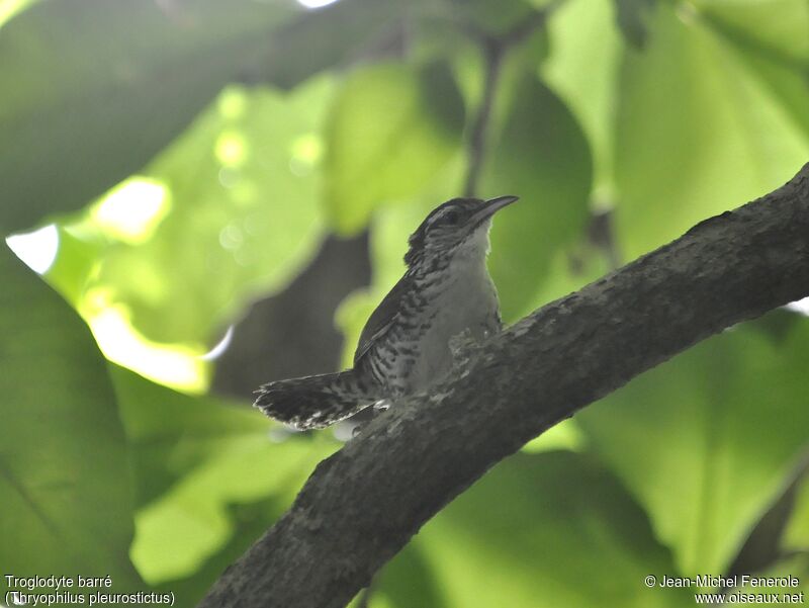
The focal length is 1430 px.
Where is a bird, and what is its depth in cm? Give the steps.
Position in the image: (407, 323)
Edge pixels: (307, 428), (516, 197)
Apparent size = √((516 - 307)² + (428 - 197)²) = 312 px
True size ≈ 12.0 cm
Distance = focal length · true size / apparent size = 1430 · 12.0 / 312 = 55.0 cm
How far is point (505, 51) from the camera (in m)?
0.505
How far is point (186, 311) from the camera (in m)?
0.575
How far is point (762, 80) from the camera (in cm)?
49.9
